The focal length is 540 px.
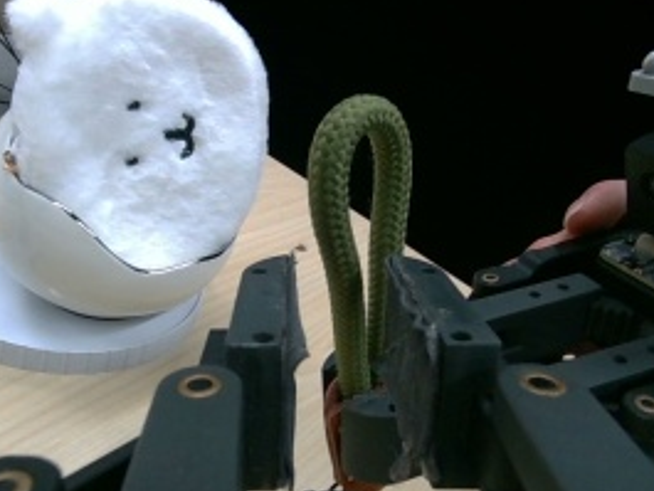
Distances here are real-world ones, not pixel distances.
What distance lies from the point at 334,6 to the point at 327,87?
0.154 m

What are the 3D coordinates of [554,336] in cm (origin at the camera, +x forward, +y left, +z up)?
(16.9, -7.0, -2.8)

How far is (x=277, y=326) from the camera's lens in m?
0.081

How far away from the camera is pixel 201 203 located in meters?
0.280

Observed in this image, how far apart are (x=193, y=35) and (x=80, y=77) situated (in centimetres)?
6.2

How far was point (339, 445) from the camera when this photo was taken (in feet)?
0.431

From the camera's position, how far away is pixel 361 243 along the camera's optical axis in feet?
1.686

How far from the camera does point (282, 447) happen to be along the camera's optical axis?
0.079 meters

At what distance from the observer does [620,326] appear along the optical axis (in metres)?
0.161

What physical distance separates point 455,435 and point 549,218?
965 millimetres

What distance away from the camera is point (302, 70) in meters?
1.131

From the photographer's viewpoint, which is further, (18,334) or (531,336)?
(18,334)

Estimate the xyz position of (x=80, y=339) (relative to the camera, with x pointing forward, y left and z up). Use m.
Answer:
(0.269, 0.128, -0.048)

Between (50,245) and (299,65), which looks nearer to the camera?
(50,245)

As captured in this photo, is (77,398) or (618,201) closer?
(618,201)

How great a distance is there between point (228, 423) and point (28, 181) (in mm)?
210

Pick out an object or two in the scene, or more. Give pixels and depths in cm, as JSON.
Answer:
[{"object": "egg-shaped shell", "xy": [57, 255], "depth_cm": 23.4}]

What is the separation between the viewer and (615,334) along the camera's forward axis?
16.2 cm
